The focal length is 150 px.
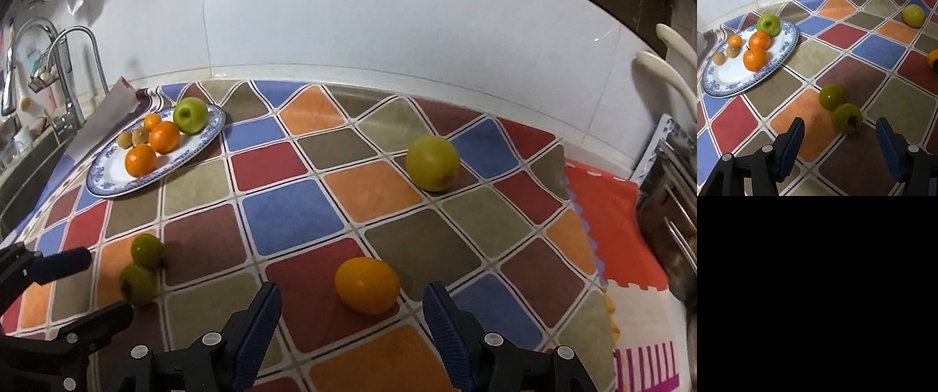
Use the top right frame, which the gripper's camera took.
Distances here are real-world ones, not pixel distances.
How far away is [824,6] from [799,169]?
1.072ft

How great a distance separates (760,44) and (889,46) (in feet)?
0.709

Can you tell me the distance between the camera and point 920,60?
180 mm

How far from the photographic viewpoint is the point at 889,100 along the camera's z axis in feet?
0.511

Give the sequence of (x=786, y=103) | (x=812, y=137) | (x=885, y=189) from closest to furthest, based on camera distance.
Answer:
(x=885, y=189) < (x=812, y=137) < (x=786, y=103)

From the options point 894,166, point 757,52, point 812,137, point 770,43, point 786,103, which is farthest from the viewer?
point 770,43

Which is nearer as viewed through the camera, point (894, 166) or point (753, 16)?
point (894, 166)

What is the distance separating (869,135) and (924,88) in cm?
10.0

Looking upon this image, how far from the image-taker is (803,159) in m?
0.137

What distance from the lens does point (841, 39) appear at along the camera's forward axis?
23.5cm

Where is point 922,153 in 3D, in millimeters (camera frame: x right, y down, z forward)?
(56, 33, 63)

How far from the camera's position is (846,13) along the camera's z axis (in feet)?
0.958

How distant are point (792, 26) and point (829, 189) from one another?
10.80 inches

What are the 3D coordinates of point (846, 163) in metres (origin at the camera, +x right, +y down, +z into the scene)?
(0.025, 0.062, 0.128)

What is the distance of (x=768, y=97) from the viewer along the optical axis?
18.9cm

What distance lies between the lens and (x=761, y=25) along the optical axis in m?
0.244

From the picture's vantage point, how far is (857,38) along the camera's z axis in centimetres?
23.0

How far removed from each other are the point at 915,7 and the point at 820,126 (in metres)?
0.281

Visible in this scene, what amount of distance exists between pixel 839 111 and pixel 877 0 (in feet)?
1.004

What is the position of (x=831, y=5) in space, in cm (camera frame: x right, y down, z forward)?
(2.7, -21.3, 29.2)

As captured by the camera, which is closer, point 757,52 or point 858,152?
point 858,152

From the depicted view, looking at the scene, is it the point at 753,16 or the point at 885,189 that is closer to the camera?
the point at 885,189

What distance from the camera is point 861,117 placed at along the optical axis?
0.133 m
